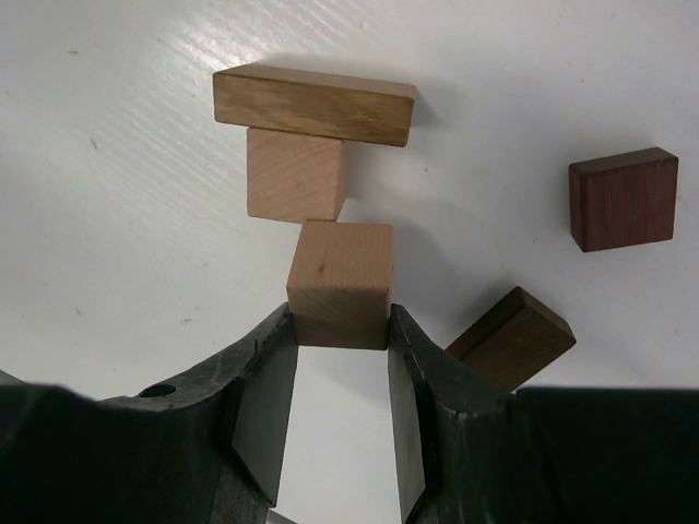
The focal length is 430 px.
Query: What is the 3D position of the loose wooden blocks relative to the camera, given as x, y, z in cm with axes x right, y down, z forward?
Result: (-2.0, -2.8, 13.7)
